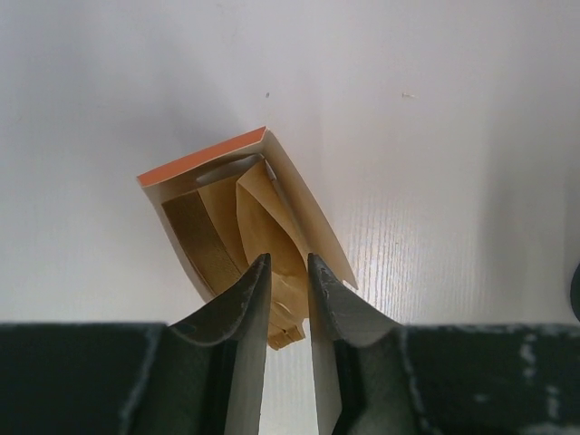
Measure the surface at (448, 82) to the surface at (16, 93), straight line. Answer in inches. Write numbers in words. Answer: twelve inches
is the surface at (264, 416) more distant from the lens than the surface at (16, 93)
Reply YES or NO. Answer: YES
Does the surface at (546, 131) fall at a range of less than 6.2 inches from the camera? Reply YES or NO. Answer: NO
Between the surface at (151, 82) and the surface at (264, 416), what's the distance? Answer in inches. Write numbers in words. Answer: eleven inches
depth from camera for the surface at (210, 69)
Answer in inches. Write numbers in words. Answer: ten inches
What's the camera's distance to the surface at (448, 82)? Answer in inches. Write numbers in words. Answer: eleven inches
